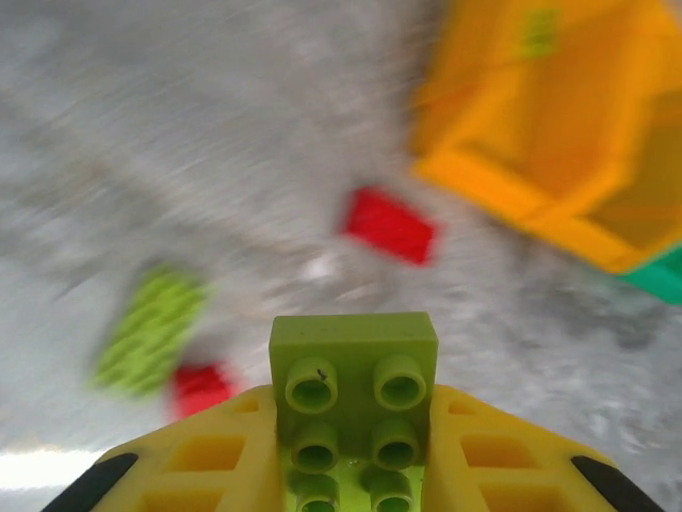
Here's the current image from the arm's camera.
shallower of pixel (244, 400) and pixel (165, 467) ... Pixel (165, 467).
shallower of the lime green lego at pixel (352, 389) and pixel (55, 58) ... The lime green lego at pixel (352, 389).
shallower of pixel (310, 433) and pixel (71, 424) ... Pixel (310, 433).
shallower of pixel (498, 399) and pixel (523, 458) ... Pixel (523, 458).
